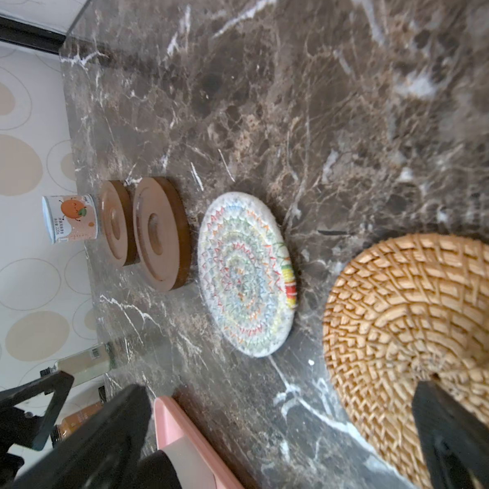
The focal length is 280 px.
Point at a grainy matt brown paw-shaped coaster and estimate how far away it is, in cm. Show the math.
Location: (159, 214)
Edge pixels: (157, 177), (166, 290)
Size in pixels = √((166 - 157)² + (290 - 177)²) = 113 px
True size ≈ 10.3 cm
Distance = focal length × true size / size in pixels = 280 × 10.3 / 113 = 25.5 cm
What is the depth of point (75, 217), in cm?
45.1
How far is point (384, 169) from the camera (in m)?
0.12
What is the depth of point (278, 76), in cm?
15.2
